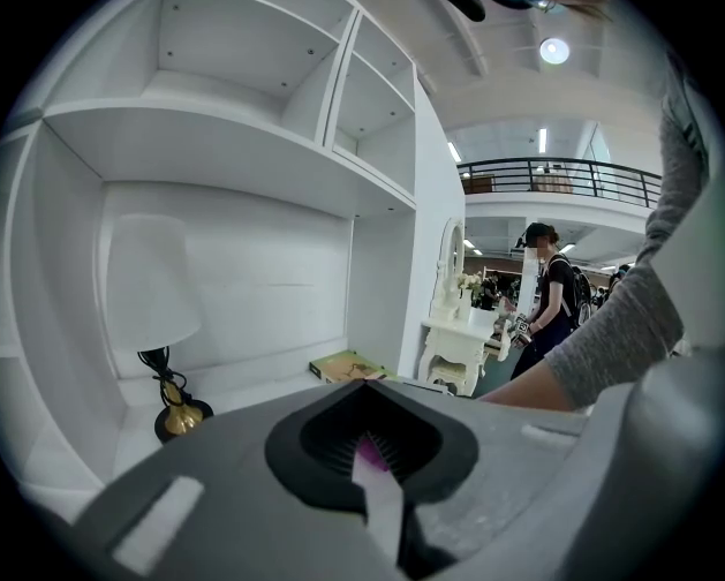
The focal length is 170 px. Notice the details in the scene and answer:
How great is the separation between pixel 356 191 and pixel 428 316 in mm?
1109

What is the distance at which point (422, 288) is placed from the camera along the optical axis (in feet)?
3.569

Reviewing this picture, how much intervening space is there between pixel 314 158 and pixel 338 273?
1.273 ft

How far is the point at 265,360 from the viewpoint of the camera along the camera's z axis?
0.420 meters

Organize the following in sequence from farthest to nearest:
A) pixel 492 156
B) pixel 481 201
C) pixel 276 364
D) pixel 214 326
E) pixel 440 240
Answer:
pixel 492 156 > pixel 481 201 > pixel 440 240 > pixel 276 364 > pixel 214 326

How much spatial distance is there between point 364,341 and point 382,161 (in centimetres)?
57.8

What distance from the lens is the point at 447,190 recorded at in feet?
4.052

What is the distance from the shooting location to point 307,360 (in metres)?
0.514

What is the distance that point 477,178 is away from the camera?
118.13 inches

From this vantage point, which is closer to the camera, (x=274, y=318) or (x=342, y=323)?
(x=274, y=318)

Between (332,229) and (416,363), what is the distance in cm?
112.3

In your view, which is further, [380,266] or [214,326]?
[380,266]

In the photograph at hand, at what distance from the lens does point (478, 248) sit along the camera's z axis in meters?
4.962

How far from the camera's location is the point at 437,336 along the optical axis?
1111 millimetres

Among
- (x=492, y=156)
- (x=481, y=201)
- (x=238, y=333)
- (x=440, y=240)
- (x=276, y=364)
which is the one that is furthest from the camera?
(x=492, y=156)

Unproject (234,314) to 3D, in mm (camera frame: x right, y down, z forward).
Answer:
(-313, 57, 369)

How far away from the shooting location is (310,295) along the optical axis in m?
0.522

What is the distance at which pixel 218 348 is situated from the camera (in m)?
0.342

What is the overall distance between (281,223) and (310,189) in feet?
0.442

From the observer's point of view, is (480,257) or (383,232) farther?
(480,257)

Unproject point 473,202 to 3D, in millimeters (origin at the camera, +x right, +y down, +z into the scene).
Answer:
(2199, -1773, 2918)

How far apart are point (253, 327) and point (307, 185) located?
1.212ft

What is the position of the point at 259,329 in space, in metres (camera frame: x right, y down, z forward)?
(-0.273, 0.102, 0.419)
